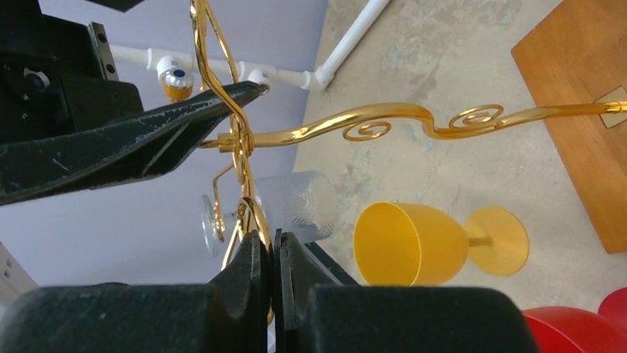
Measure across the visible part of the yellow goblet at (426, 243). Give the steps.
Actual size ≈ 18.3 cm
Endpoints: (354, 243), (528, 243)
Size in the image = 528 - 354 = 174 px
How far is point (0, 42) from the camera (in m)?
0.159
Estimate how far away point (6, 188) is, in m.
0.133
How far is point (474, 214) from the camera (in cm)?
42.7
